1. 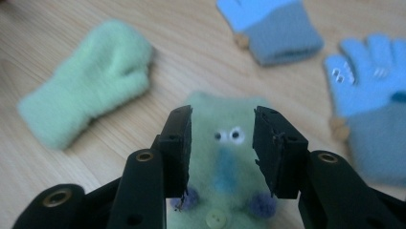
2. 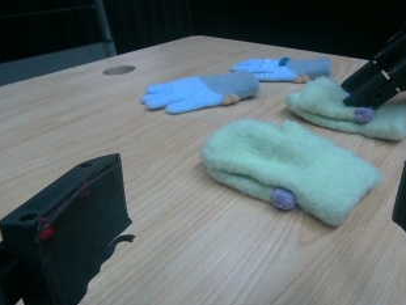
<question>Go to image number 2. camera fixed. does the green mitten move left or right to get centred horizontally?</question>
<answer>Left</answer>
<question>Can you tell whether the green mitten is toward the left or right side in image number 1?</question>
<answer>Left</answer>
